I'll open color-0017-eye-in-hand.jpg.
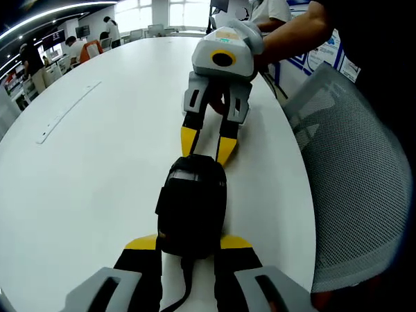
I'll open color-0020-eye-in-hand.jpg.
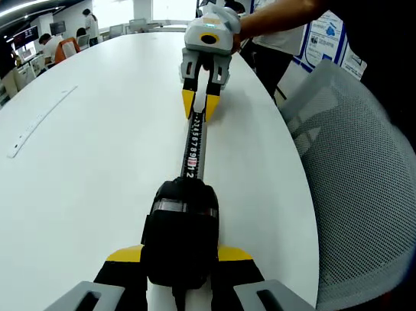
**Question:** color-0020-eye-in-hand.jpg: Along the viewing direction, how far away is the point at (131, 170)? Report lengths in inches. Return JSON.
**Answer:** {"value_in": 7.7}

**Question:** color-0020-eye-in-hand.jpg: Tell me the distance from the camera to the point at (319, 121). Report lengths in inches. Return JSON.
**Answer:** {"value_in": 11.8}

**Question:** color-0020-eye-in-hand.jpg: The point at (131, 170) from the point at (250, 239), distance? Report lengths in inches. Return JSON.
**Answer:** {"value_in": 6.8}

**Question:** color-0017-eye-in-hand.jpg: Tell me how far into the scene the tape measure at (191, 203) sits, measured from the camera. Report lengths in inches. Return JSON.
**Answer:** {"value_in": 3.3}

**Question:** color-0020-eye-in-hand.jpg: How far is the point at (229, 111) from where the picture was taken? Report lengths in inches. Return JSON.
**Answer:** {"value_in": 12.7}

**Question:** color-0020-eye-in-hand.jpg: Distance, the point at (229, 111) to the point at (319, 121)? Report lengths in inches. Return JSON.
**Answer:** {"value_in": 8.4}

